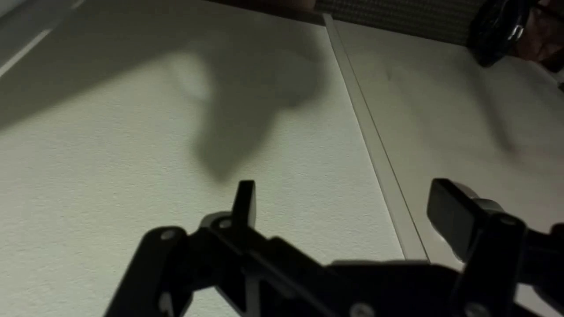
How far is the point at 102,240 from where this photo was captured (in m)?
0.298

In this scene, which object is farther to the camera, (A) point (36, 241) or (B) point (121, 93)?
(B) point (121, 93)

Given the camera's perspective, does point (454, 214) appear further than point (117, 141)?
No

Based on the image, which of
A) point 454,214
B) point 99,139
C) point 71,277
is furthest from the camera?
point 99,139

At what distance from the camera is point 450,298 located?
78 millimetres

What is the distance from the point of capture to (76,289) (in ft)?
0.877

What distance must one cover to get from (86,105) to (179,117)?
0.359 ft

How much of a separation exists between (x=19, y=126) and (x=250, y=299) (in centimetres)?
38.2

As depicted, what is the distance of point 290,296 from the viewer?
0.265 ft

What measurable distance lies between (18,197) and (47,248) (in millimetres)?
64

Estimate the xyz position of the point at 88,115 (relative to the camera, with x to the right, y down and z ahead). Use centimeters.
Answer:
(-23.4, -5.3, 38.7)

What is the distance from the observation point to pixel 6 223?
11.23 inches

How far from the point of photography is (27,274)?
265mm

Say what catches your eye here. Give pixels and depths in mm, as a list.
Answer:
- pale wall [308, 189]: 405 mm

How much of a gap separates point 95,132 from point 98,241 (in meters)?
0.140

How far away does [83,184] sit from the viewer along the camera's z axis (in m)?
0.329

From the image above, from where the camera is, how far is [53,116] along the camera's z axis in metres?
0.373

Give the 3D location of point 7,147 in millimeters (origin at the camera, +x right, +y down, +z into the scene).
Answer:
(-284, -13, 332)
